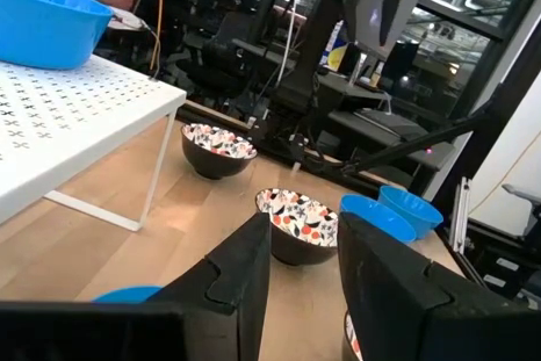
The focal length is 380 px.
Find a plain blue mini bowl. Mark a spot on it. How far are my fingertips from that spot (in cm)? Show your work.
Where the fingertips would meet: pixel (296, 228), depth ≈ 11.0 cm
Plain blue mini bowl: pixel (418, 211), depth ≈ 70.8 cm
Ahead = object depth - fingertip depth = 70.8 - 11.0 = 59.8 cm
Right of the fingertips ≈ 28.7 cm
Down from the fingertips ≈ 7.4 cm
Total distance = √(ahead² + right² + down²) = √(59.8² + 28.7² + 7.4²) = 66.7 cm
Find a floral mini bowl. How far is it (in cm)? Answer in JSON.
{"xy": [302, 219], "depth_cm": 49.7}
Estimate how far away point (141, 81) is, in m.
0.32
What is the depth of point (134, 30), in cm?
218.0
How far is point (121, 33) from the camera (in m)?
2.16
